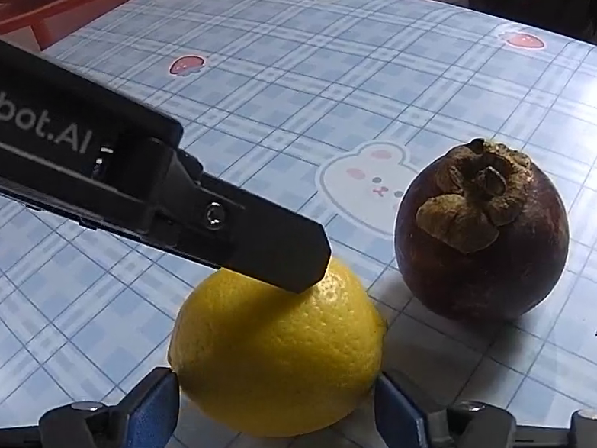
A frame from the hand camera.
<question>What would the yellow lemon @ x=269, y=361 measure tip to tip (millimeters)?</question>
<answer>53</answer>
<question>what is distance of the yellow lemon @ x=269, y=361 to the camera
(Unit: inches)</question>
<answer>5.0</answer>
